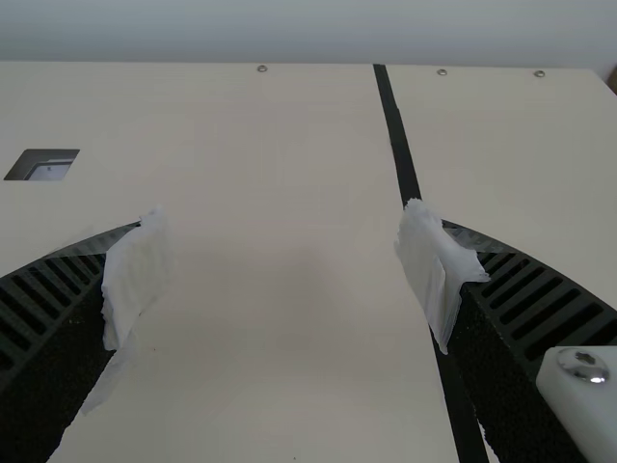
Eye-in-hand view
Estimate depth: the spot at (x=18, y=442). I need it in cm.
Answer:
6.4 cm
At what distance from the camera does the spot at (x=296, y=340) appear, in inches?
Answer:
11.4 in
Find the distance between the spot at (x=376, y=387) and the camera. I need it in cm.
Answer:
26.9 cm
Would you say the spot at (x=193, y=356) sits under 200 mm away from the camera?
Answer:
no
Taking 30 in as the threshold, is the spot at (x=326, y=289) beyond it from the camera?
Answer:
no
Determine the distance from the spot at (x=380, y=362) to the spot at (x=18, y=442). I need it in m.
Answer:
0.247 m
